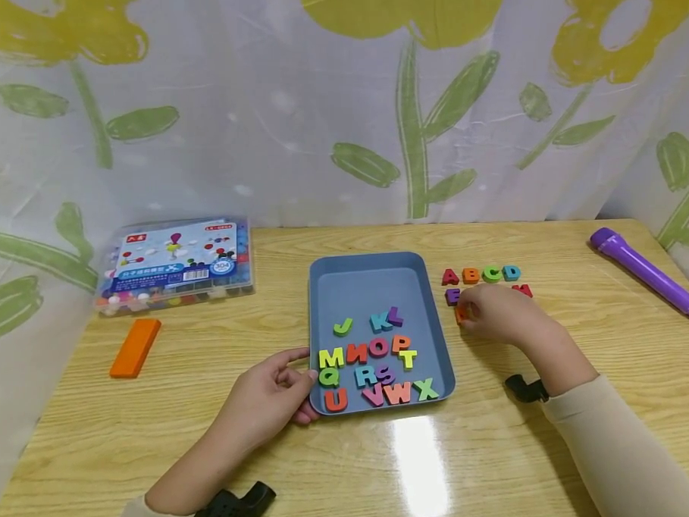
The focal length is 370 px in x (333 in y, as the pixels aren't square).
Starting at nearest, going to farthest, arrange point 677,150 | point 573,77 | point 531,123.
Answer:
1. point 573,77
2. point 531,123
3. point 677,150

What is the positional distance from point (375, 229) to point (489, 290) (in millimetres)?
291

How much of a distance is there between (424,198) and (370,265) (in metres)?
0.171

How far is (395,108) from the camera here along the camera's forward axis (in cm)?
47.8

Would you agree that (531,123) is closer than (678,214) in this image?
Yes

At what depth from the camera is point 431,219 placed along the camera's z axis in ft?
2.354

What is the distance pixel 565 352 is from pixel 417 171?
37.2cm

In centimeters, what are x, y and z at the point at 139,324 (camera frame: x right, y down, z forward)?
(-28.5, 10.5, 58.6)

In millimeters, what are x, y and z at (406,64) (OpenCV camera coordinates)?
(73, -253, 427)

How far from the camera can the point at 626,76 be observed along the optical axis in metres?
0.449

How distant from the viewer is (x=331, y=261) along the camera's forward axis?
644 mm

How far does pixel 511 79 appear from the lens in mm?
476

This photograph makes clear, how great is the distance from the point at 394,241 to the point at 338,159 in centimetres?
21.1

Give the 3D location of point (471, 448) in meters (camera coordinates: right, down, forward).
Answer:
(0.162, 0.270, 0.448)

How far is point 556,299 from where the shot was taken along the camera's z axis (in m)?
0.574

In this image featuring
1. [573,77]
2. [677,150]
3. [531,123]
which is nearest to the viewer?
[573,77]

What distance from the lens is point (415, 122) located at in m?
0.500

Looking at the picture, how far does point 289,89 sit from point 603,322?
605 mm

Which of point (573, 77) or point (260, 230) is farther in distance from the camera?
point (260, 230)

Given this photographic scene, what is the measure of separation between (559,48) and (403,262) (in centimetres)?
40.5

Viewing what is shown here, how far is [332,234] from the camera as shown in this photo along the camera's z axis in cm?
71.8

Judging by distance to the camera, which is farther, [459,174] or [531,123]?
[459,174]

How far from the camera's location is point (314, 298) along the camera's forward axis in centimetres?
61.7
